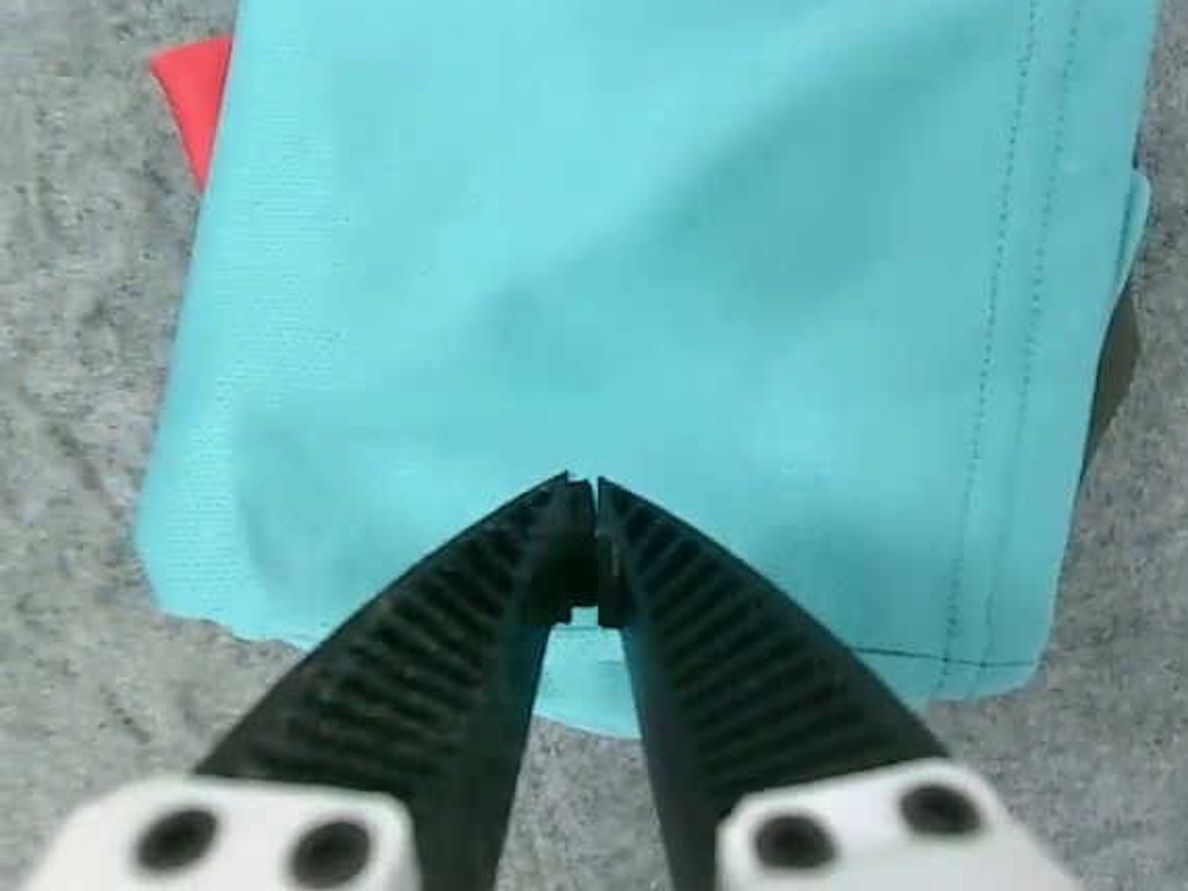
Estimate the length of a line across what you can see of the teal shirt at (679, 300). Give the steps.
True span ≈ 16.1 cm
Edges: (194, 250), (1101, 344)
Apparent span = √((1101 − 194)² + (344 − 250)²) = 912 px
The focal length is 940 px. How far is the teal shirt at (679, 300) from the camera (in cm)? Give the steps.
Distance from the camera = focal length × true span / apparent span = 940 × 16.1 / 912 = 16.6 cm
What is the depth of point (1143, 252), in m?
0.252
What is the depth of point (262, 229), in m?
0.172
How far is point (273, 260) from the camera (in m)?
0.171
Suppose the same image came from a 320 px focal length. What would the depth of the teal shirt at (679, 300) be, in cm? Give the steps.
Distance from the camera = focal length × true span / apparent span = 320 × 16.1 / 912 = 5.6 cm
